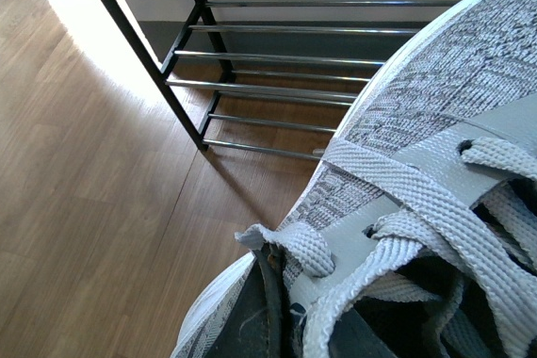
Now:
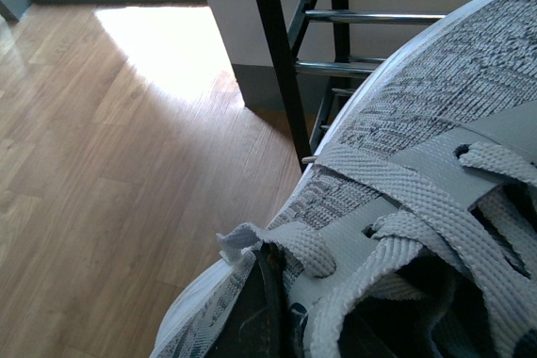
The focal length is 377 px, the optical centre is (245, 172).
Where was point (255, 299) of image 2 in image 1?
on the gripper
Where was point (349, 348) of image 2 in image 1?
on the gripper
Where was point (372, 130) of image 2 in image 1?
moved
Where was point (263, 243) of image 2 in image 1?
on the gripper
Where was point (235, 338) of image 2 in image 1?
on the gripper
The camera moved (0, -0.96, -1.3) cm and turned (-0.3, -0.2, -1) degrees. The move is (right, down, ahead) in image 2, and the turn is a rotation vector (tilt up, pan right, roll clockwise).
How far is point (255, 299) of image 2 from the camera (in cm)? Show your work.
Match in image 1: it moves with the camera, so can't triangulate
Estimated depth ≈ 7.1 cm
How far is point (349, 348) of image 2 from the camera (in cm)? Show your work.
Match in image 1: it moves with the camera, so can't triangulate
Estimated depth ≈ 6.2 cm
